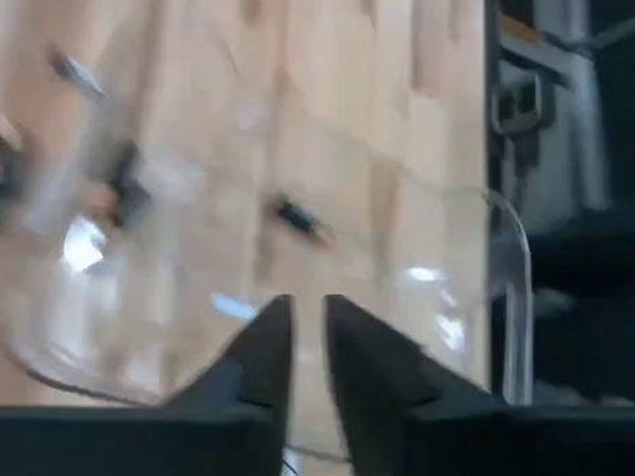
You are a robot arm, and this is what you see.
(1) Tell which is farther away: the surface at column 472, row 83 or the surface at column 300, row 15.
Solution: The farther one is the surface at column 472, row 83.
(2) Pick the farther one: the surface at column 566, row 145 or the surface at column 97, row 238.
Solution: I'd go with the surface at column 566, row 145.
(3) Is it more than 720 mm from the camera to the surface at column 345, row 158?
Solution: no
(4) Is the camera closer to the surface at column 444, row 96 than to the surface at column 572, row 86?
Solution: yes
